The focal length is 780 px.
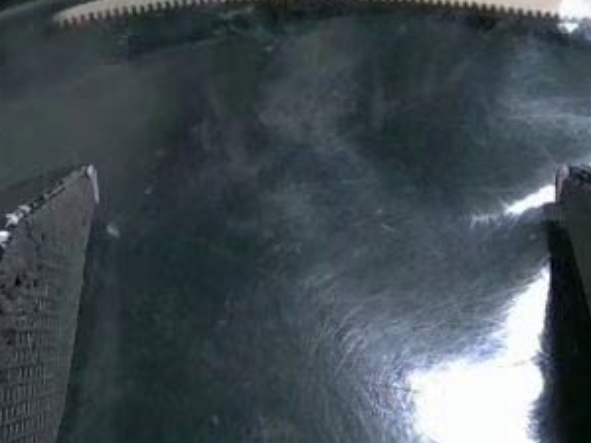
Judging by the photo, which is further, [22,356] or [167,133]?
[167,133]

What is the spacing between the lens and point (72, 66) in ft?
0.43

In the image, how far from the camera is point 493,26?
0.409 ft

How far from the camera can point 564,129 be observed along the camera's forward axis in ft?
0.38

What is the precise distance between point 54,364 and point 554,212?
68mm

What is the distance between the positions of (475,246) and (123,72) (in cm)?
6.5

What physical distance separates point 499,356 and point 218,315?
0.116 ft

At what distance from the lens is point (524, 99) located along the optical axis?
0.12 meters

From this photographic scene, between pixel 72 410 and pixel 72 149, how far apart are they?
4.3 centimetres

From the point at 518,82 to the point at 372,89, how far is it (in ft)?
0.07

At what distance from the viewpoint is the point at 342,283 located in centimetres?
10.6

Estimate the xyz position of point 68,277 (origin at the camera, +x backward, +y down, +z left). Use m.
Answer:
(-0.095, 0.007, 0.028)

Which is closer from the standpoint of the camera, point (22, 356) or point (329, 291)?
point (22, 356)

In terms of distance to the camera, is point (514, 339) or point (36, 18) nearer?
point (514, 339)

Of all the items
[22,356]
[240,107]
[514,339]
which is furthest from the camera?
[240,107]

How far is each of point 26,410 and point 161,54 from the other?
2.80 inches

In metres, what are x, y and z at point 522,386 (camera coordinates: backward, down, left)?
(-0.095, 0.019, -0.026)

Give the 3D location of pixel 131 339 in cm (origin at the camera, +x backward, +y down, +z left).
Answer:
(-10.1, 1.5, 2.1)

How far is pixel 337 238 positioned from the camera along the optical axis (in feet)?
0.36

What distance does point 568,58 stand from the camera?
120 mm

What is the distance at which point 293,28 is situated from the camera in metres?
0.13

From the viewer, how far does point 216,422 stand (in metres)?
0.09

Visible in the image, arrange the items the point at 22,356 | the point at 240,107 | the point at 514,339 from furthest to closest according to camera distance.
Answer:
1. the point at 240,107
2. the point at 514,339
3. the point at 22,356
